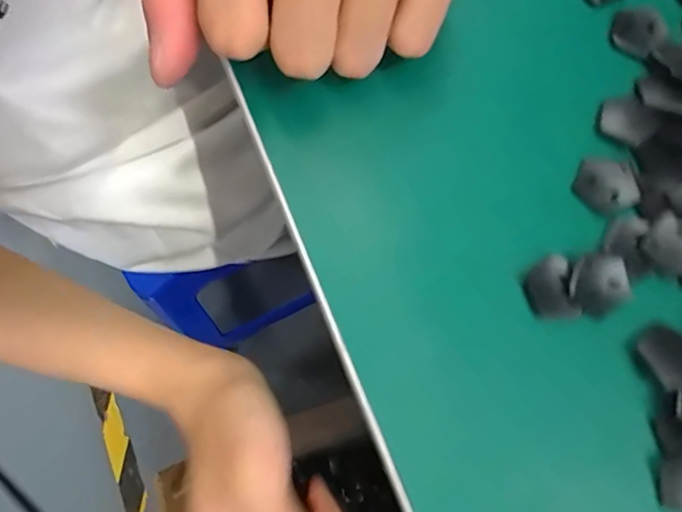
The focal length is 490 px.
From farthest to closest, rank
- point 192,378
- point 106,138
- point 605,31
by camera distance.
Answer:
point 106,138 → point 192,378 → point 605,31

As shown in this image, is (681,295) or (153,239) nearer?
(681,295)

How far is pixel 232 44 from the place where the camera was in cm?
13.5

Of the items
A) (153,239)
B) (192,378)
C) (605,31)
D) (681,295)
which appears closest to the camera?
(681,295)

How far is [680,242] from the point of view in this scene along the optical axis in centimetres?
15.2

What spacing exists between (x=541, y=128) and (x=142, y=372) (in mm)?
198

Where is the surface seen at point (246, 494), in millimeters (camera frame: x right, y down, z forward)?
(-35, 89, 177)

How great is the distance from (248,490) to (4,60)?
9.39 inches

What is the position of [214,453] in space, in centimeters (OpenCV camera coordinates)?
(-5.1, 7.9, 19.0)

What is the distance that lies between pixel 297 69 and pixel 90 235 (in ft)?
0.886

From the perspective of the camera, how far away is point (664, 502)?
5.38 inches

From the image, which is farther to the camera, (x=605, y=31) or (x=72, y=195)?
(x=72, y=195)

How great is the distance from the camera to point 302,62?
14.2 centimetres

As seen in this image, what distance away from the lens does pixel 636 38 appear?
0.571ft

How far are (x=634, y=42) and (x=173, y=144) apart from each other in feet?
0.788

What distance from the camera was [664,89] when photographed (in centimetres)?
16.6

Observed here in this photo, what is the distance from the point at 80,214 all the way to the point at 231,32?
21.4cm

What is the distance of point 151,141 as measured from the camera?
0.974 feet

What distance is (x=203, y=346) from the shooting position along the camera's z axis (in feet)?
0.781

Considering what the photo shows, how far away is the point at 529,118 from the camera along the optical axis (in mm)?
164

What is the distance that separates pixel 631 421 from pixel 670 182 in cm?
7.4

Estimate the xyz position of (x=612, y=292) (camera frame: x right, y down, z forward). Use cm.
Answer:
(8.0, 1.1, 14.8)
